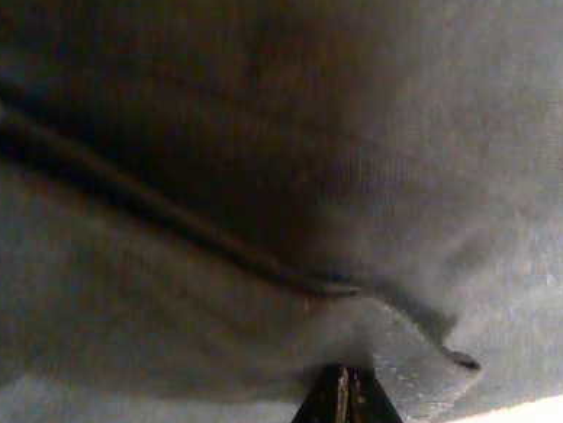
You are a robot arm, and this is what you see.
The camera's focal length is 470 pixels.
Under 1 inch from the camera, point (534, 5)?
No
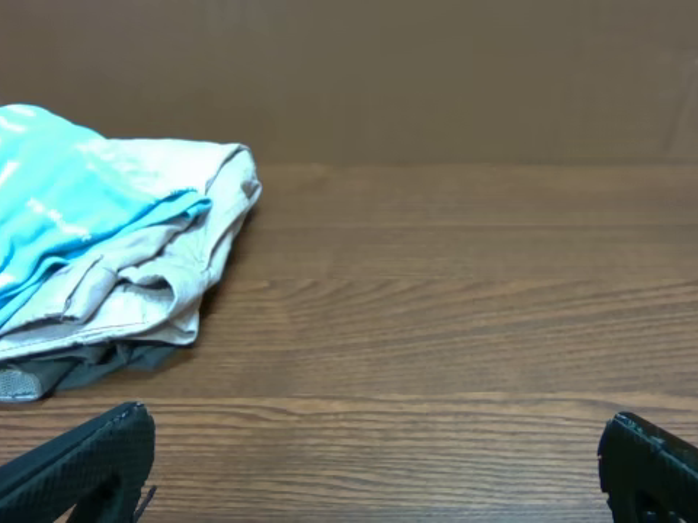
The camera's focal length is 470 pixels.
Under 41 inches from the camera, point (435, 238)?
Yes
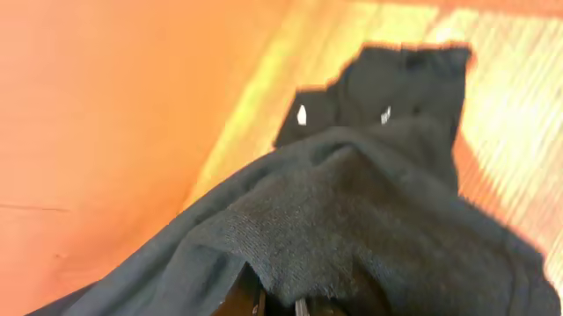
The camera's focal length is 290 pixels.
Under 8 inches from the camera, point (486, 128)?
No
